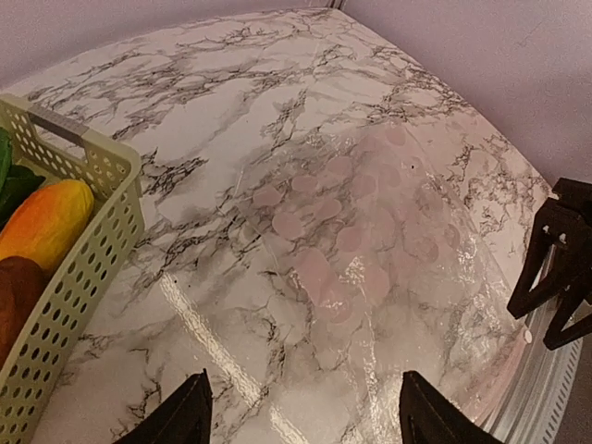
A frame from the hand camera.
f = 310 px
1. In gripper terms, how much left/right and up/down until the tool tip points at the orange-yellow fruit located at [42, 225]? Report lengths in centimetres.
left: 19.1 cm, up: 1.7 cm
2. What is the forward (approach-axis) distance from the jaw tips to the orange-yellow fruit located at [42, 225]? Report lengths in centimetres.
approximately 9.6 cm
